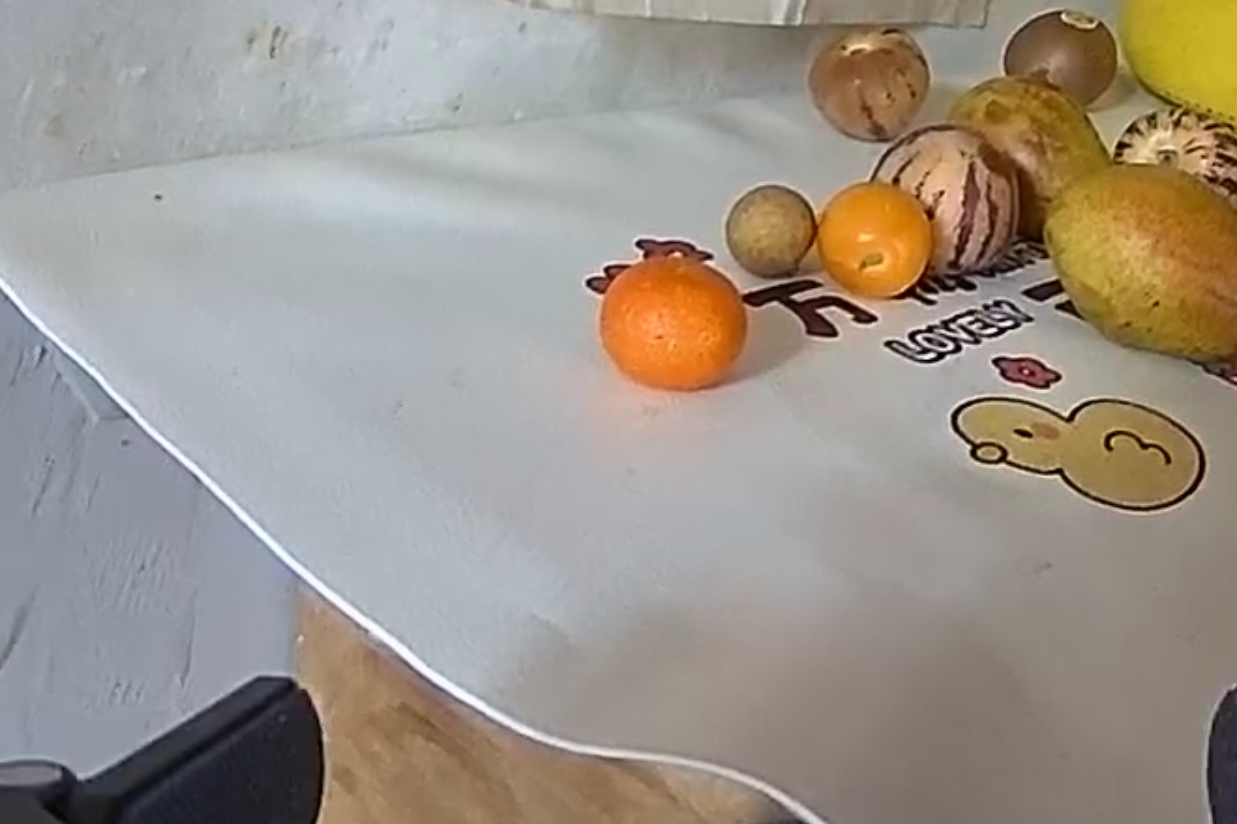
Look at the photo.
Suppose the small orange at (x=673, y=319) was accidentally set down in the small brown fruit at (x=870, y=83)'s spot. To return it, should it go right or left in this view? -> Left
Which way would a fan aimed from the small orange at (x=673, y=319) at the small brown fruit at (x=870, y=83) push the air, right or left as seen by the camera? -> Right
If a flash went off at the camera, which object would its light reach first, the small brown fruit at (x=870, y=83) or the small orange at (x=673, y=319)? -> The small orange
